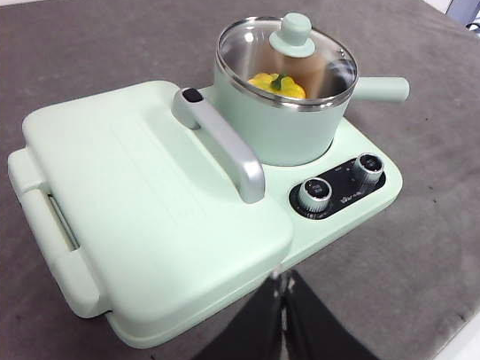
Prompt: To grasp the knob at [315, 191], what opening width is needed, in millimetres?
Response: roughly 33 millimetres

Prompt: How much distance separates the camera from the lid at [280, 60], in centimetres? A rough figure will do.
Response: Approximately 43 centimetres.

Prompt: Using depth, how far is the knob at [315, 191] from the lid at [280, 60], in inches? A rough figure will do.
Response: Roughly 6 inches.

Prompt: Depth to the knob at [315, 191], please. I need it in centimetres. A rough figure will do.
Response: 42 centimetres from the camera.

